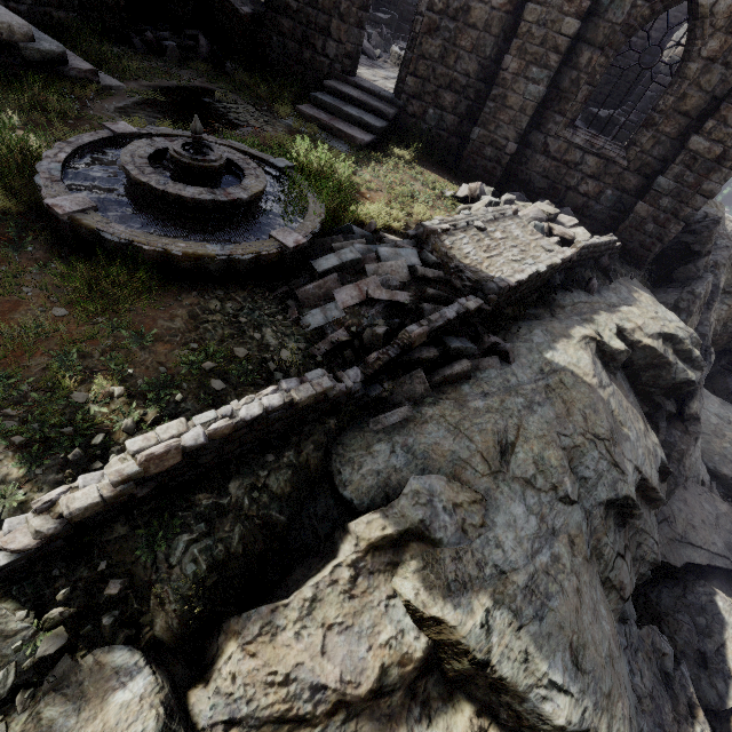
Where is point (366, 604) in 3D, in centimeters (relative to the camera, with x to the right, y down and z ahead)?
(1, 221, 339)

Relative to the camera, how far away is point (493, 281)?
615 cm

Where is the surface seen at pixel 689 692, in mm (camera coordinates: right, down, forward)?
(5104, 5158, 5781)

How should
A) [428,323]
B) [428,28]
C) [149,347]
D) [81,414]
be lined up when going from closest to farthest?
[81,414], [149,347], [428,323], [428,28]

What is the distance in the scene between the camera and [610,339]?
7715mm

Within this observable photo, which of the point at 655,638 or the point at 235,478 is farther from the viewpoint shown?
the point at 655,638

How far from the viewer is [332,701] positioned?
9.97 ft

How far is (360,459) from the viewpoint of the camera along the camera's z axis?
4242mm

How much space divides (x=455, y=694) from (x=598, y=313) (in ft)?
25.8

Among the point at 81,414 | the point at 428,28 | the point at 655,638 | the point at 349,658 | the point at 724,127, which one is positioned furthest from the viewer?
the point at 428,28

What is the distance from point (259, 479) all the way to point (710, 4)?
12.9 m

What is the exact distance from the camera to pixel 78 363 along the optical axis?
12.3 ft

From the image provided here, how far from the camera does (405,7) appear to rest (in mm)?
21000

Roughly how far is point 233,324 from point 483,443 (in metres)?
3.60

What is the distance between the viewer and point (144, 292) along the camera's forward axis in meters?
4.72

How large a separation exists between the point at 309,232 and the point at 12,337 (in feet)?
12.8

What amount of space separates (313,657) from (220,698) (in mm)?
743

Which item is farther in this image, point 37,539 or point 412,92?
point 412,92

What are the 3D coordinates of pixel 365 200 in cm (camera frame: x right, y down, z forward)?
(-1, -356, 789)

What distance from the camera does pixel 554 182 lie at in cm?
1082

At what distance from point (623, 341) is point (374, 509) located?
772 centimetres

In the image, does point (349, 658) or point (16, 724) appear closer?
point (16, 724)

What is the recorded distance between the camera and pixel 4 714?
7.72ft
